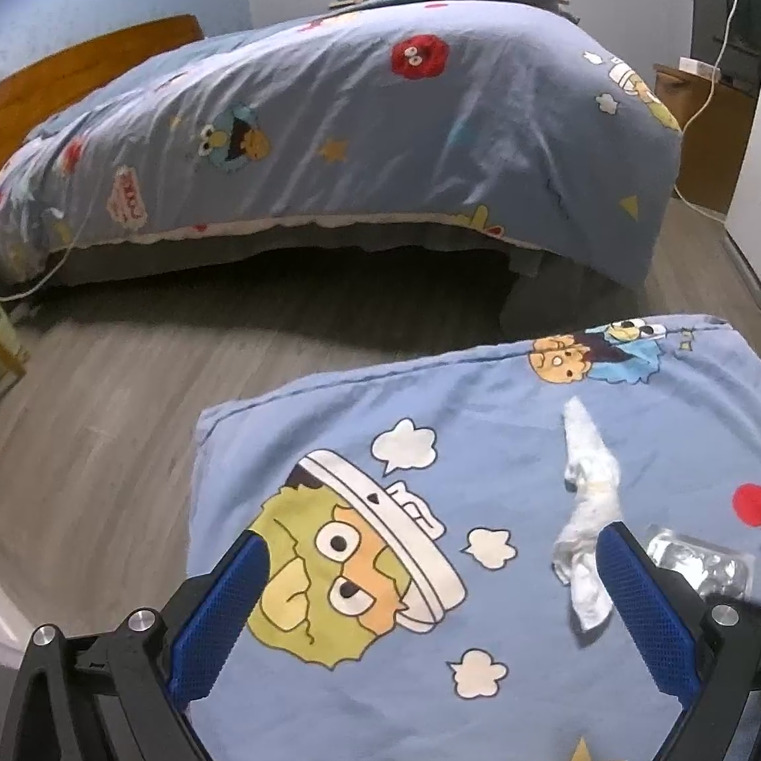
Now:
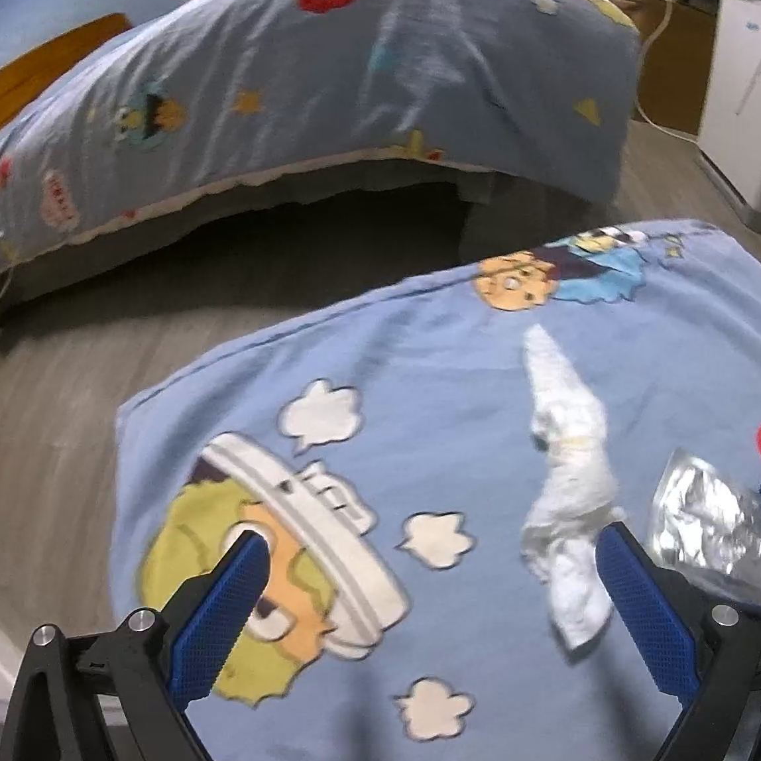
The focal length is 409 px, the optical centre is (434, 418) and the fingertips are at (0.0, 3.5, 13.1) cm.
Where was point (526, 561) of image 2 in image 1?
[554, 568]
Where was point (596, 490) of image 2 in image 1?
[609, 519]
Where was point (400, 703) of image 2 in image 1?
[452, 668]
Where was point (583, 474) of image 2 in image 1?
[601, 507]
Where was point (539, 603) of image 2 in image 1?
[561, 599]
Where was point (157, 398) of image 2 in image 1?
[253, 411]
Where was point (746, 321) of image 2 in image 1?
[736, 406]
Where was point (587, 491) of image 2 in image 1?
[602, 519]
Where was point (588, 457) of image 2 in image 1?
[605, 497]
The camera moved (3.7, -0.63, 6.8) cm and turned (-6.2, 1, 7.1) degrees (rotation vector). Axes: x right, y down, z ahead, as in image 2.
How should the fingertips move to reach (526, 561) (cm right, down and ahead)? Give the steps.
In image 1: (554, 568)
Lens distortion: too large to triangulate
Depth by eye ≈ 17.2 cm
Right of the camera ≈ 4.1 cm
Down from the camera ≈ 6.4 cm
Offset = (right, down, depth) − fingertips = (4.1, 6.4, 17.2) − (0.0, 3.5, 13.1) = (4.1, 2.9, 4.1) cm
Between the fingers? no
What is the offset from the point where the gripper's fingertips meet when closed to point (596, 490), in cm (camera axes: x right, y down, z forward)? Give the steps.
In image 1: (609, 519)
Lens distortion: too large to triangulate
Depth by eye ≈ 15.4 cm
Right of the camera ≈ 6.5 cm
Down from the camera ≈ 2.9 cm
Offset = (right, down, depth) − fingertips = (6.5, 2.9, 15.4) − (0.0, 3.5, 13.1) = (6.5, -0.6, 2.3) cm
Between the fingers? no
